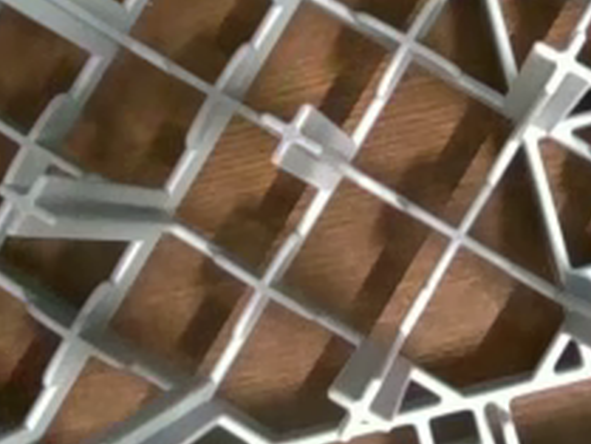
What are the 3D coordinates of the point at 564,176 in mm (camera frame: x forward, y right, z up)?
(264, 80, 13)

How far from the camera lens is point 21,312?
295 millimetres

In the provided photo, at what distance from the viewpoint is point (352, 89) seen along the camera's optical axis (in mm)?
275

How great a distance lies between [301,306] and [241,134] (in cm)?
5.6

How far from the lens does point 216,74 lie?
28.1cm

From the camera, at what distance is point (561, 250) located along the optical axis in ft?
0.844

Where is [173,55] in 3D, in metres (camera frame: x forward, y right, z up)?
(0.283, -0.036, 0.051)

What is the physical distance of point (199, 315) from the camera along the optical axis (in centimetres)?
28.5

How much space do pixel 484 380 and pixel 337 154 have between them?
8.0 cm

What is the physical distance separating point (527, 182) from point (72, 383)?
0.486ft

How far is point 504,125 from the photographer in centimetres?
26.6

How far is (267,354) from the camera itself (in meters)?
0.279

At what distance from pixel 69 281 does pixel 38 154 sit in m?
0.041

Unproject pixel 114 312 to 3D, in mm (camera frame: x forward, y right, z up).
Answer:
(283, -53, -26)

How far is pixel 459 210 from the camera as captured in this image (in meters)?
0.269

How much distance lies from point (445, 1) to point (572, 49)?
1.55 inches

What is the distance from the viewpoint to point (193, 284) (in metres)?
0.286

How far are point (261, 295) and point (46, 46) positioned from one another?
103mm
